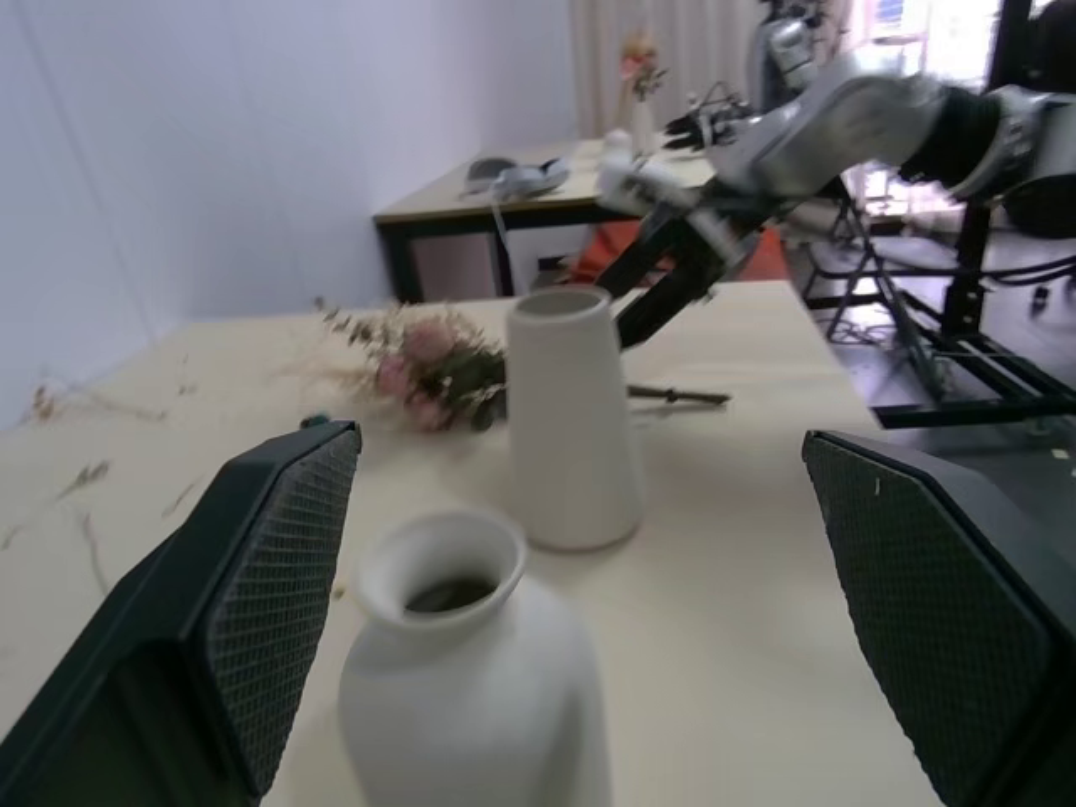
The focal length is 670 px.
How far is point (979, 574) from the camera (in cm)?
6.5
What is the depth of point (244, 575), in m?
0.065
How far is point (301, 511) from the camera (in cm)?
8.0
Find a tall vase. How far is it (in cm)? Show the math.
Location: (577, 469)
Edges: (556, 290), (585, 551)
Size in pixels = sqrt((585 - 556)^2 + (551 - 290)^2) = 263 px
Real size: about 14.8 cm
Depth = focal length * real size / size in pixels = 670 * 14.8 / 263 = 37.7 cm
